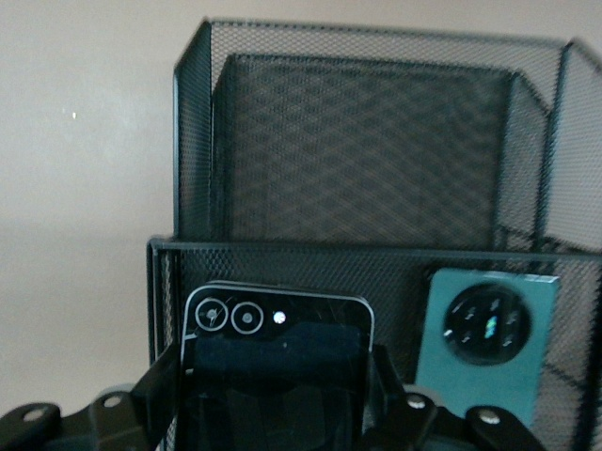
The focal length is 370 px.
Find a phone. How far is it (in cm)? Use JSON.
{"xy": [275, 356], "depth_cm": 14.1}
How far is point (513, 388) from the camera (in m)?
0.199
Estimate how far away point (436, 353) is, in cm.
19.7
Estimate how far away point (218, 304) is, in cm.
13.9
